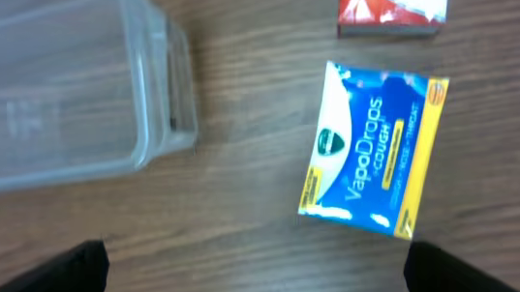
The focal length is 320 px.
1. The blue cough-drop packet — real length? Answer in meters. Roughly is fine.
About 0.11 m.
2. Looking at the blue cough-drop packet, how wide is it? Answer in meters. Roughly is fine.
Best guess: 0.08 m.
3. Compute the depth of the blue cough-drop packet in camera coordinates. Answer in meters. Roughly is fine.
Depth: 0.22 m.
